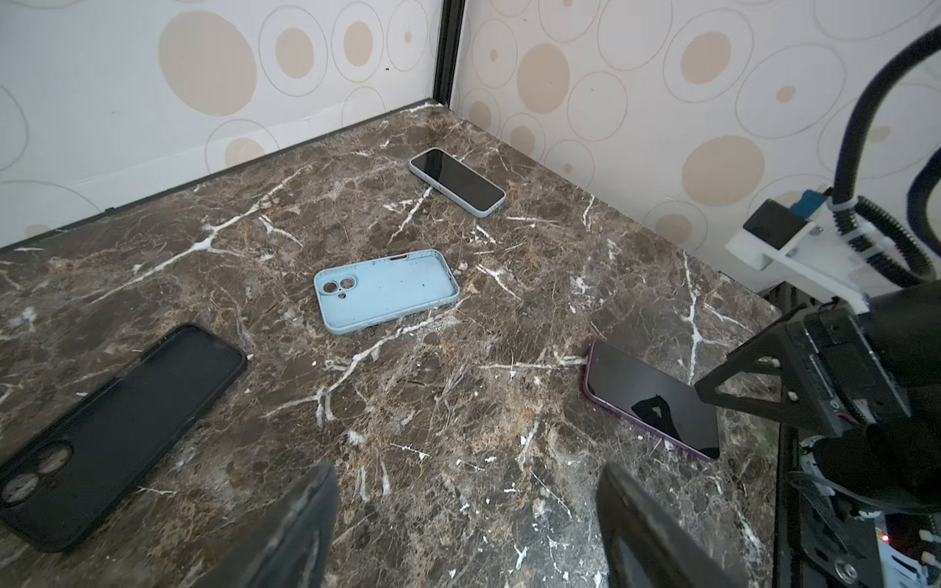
Quick sanity check: is the light blue phone case seen at 367,292 closer than 400mm to the end effector tips? (Y/N)

Y

Does the end effector need a leftward or rightward shift to align with the black phone case seen at 99,429?

left

The black phone case seen at 99,429: still ahead of the fingertips after they advance 200mm in the direction they face? (Y/N)

N

